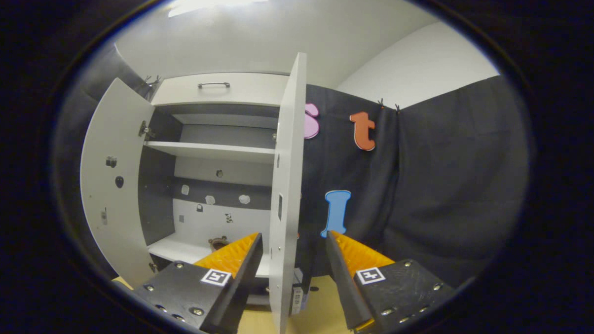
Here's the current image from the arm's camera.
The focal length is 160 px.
| camera depth of the spot at (171, 167) | 56cm |
| farther from viewpoint the spot at (173, 82) vs the spot at (316, 278) | the spot at (316, 278) |
| the handle seen at (214, 85) depth (from camera) | 41cm |
| the spot at (368, 251) depth (from camera) | 10cm |
| range the handle seen at (214, 85) to the spot at (357, 204) | 94cm |
